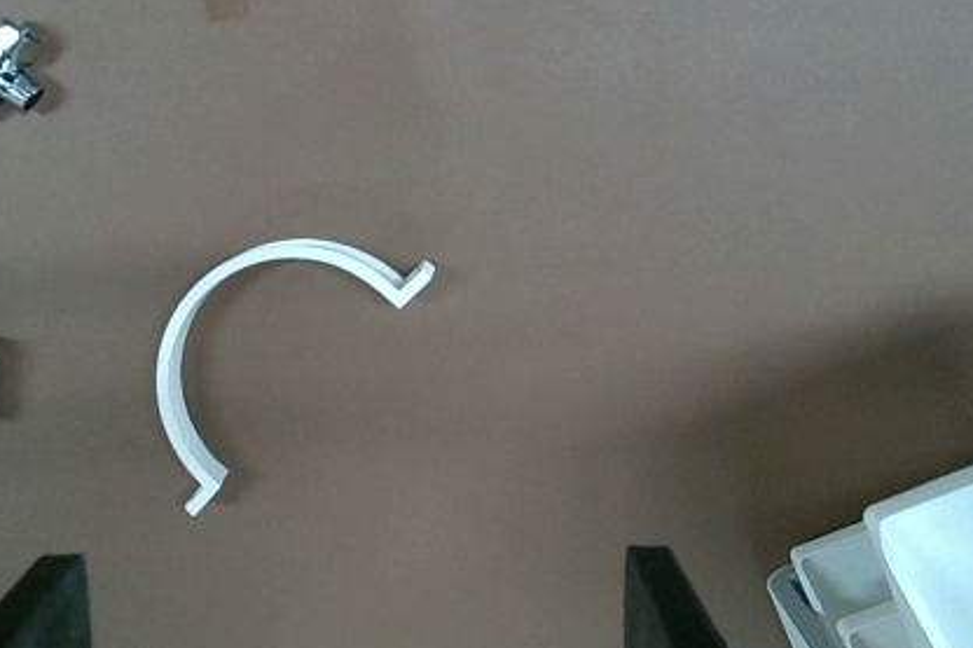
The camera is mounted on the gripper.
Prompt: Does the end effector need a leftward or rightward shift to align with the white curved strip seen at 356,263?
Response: I'd say left.

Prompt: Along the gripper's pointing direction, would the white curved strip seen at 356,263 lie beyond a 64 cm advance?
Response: no

